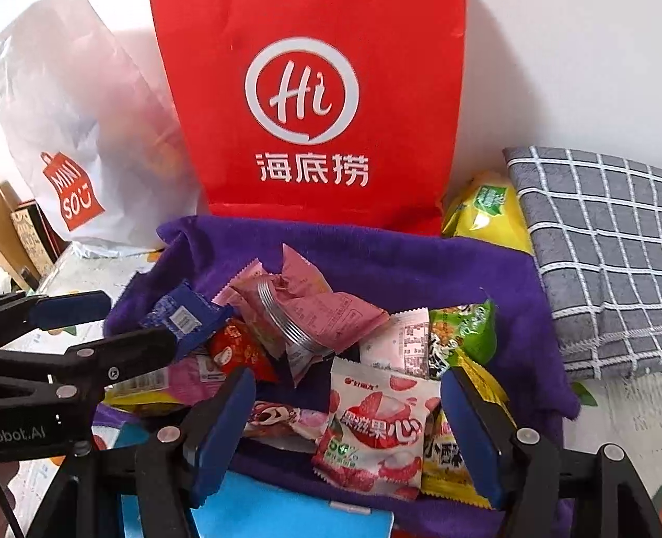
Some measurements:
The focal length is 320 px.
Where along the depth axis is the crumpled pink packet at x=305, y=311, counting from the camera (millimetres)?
195

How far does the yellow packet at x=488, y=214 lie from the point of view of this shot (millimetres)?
266

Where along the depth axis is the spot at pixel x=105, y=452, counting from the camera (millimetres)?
63

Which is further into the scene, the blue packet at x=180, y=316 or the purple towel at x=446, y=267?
purple towel

